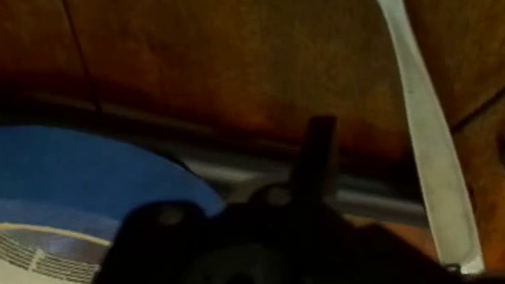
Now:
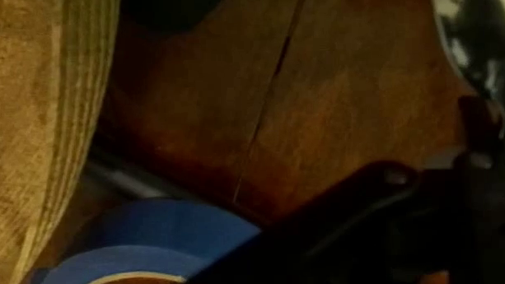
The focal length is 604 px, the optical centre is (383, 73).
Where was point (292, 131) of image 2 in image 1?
[112, 5]
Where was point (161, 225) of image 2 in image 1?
out of view
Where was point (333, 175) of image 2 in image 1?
[197, 48]
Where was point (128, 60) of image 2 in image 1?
out of view
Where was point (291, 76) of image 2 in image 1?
out of view
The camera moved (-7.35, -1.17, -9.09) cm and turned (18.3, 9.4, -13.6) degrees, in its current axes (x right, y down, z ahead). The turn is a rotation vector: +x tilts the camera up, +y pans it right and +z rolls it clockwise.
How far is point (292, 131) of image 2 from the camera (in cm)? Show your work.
Same point in image 1: (112, 5)
Lens distortion: small
Corrected for the turn = (112, 5) rotated by (-18.3, -9.4, 13.6) degrees = (-14, 120)
Disparity in x = -14 − 292 = -306 px
Pixels from centre = -14 − 383 = -397 px
Depth = (focal length × move right − pixels from centre × move ahead) ÷ disparity = (604 × (-7.35) − (-397) × (-9.09)) ÷ (-306) = (-4439.4 − 3608.73) ÷ (-306) = -8048.13 ÷ (-306) = 26.3 cm
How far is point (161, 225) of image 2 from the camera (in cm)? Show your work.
Same point in image 1: out of view, so can't triangulate
Depth ≈ 23.3 cm
